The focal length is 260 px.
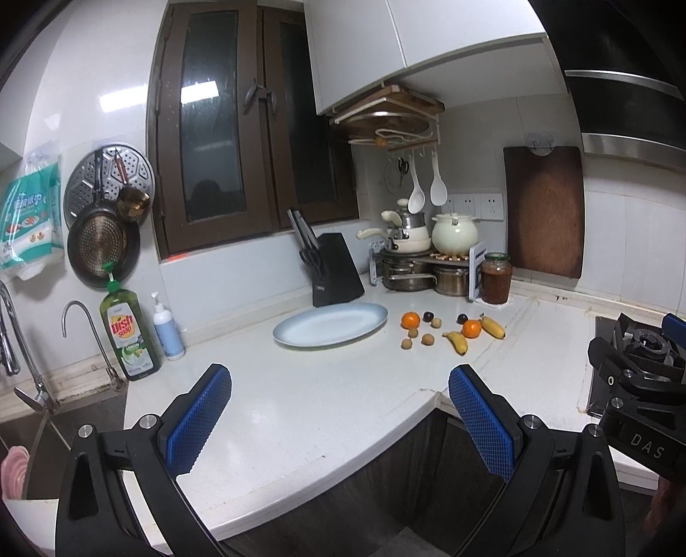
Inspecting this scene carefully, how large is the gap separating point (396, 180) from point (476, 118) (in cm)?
39.9

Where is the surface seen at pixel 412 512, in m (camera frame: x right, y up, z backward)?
(0.234, -0.720, -0.606)

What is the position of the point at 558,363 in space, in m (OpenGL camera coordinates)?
(0.445, -0.148, -0.384)

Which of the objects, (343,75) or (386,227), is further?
(386,227)

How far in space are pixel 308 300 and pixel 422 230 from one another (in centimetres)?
46.1

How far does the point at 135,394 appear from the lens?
44.5cm

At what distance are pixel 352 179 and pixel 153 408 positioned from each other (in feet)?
3.371

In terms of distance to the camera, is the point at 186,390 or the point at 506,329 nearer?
the point at 186,390

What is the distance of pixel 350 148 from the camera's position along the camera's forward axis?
0.981 m

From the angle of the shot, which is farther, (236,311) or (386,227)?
(386,227)

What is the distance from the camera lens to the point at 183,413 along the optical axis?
69 millimetres

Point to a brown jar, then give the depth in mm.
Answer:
[496,279], 671 mm

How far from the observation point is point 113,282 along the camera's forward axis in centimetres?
47.4

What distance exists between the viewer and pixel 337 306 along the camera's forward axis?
0.794 m

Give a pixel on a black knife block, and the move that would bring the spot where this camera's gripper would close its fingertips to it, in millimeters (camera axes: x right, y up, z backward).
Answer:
(335, 277), offset (-15, 78, -690)

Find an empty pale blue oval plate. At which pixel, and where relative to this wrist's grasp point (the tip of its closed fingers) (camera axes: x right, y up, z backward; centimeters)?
(330, 324), offset (-2.5, -5.8, -60.0)

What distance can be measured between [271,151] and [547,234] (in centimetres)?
93.1

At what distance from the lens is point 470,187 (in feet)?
2.610

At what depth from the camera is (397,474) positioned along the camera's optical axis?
444 millimetres

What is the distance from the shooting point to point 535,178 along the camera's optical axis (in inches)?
22.72
